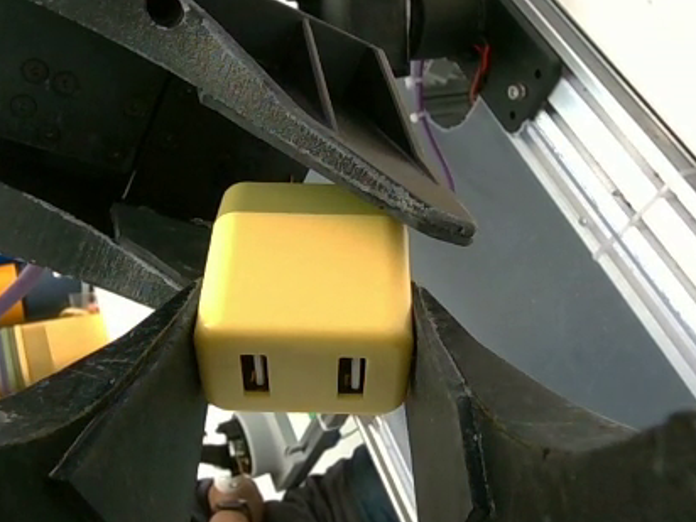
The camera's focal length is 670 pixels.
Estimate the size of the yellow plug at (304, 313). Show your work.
True size: about 4.6 cm
Edge pixels: (301, 412), (308, 185)
Size in the image = sqrt((308 - 301)^2 + (412 - 185)^2) = 227 px
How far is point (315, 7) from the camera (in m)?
0.443
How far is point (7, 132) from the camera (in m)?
0.170
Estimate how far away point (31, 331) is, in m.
2.330
